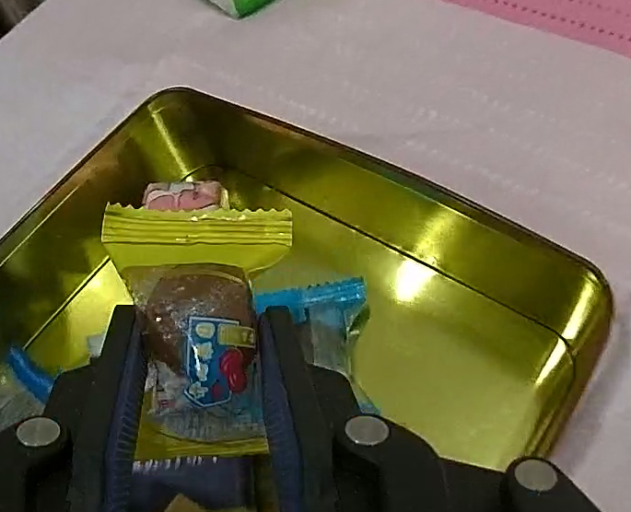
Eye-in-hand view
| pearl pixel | can't see any pearl |
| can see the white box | no |
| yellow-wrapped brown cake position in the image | 196,291 |
